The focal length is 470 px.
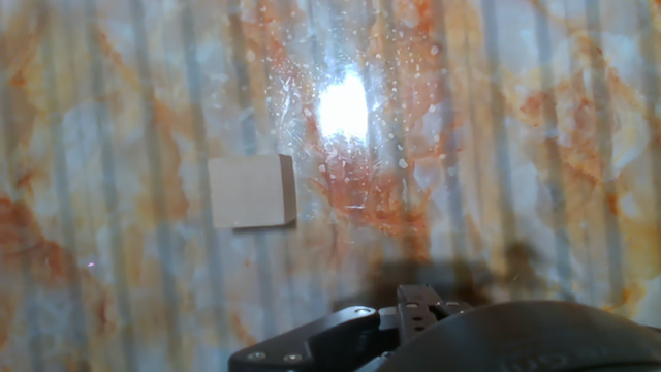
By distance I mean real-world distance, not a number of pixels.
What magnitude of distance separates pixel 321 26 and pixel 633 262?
1.155 ft

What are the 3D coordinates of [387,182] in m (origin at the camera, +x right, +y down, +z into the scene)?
(0.047, -0.005, 0.427)

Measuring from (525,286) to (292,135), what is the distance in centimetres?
25.2

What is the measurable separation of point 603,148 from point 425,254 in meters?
0.184

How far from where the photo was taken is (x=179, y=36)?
432 mm

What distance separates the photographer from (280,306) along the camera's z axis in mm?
434

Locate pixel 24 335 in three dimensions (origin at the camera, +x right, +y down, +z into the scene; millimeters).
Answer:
(-299, 141, 446)

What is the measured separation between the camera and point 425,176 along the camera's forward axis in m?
0.425

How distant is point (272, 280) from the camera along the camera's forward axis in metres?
0.434

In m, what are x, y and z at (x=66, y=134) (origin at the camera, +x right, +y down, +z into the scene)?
(-0.253, -0.050, 0.439)

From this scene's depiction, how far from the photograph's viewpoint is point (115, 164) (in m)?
0.438

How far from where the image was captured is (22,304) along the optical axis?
0.446 m

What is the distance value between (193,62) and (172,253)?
0.585 ft

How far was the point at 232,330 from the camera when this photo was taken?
1.434 ft

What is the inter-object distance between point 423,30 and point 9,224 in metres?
0.428

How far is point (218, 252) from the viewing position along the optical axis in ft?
1.431

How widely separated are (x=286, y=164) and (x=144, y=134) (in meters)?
0.145

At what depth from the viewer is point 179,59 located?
43.2 centimetres
